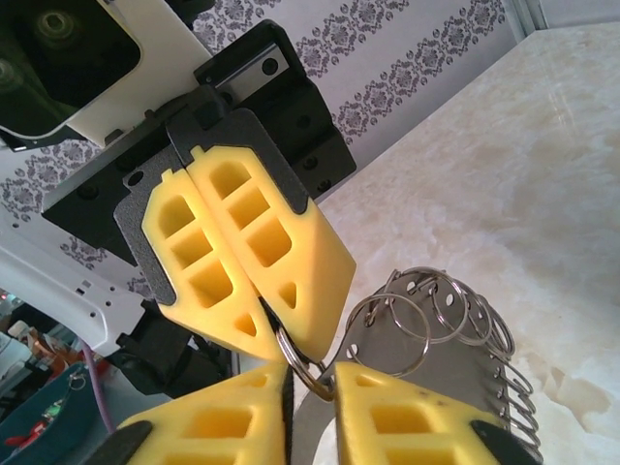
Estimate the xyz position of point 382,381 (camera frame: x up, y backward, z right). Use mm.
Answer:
(-30, -79, 15)

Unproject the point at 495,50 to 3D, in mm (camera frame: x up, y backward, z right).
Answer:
(355, -721, 354)

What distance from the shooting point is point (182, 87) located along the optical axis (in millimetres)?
134

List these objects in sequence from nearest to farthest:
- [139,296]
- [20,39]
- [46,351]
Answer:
[20,39] → [139,296] → [46,351]

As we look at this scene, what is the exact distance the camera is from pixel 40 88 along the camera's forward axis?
100 millimetres

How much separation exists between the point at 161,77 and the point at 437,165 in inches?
19.49

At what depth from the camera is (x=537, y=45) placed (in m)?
0.630

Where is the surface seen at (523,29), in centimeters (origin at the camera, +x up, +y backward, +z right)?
(38.4, -69.9, 39.6)

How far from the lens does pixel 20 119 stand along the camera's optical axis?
0.340 feet

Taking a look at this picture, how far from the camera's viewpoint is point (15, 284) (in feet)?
1.195

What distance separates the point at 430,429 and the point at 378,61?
2.357 feet

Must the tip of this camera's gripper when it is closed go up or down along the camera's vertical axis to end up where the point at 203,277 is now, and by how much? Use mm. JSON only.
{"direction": "up", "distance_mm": 24}

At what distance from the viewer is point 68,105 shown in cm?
10.7

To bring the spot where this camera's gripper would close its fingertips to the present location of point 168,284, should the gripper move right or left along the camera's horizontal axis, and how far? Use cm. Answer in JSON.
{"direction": "left", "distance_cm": 3.9}

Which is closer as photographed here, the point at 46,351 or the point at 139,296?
the point at 139,296

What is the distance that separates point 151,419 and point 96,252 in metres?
0.743

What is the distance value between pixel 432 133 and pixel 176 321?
620 millimetres

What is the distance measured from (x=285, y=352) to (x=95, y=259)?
2.417 ft

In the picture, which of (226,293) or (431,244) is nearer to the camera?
(226,293)

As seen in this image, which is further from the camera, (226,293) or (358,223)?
(358,223)

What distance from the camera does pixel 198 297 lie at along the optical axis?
0.101 metres

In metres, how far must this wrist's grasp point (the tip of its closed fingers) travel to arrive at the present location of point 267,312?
0.020

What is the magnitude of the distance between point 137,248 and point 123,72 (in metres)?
0.051

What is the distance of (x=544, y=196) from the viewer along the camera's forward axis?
1.280 ft

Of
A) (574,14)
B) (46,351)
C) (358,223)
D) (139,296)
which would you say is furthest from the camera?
(46,351)

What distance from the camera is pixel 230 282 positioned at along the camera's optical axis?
0.107 metres

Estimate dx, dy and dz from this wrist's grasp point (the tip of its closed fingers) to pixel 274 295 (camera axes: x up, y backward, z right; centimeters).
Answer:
(2.0, -0.2, -1.0)
